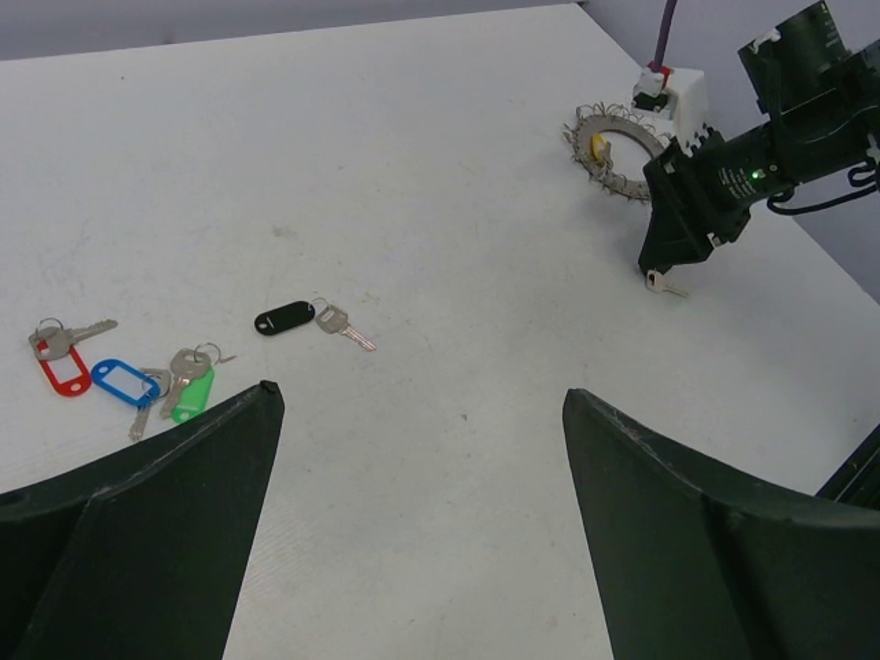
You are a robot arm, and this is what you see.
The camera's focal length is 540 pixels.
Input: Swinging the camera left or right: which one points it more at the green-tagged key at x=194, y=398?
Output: left
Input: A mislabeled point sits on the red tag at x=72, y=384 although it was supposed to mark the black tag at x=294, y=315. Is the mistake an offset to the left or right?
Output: left
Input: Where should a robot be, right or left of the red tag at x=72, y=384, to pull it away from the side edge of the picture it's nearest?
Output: right
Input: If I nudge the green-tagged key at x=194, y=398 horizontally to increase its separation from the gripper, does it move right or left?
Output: left
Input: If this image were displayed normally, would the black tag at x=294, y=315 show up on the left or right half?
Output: left
